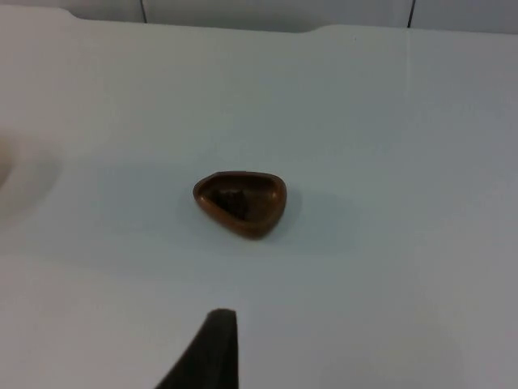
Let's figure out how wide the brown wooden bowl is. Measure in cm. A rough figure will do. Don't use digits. nine centimetres
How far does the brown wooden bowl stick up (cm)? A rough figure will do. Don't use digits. two centimetres
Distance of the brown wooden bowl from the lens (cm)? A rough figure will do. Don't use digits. fifty centimetres
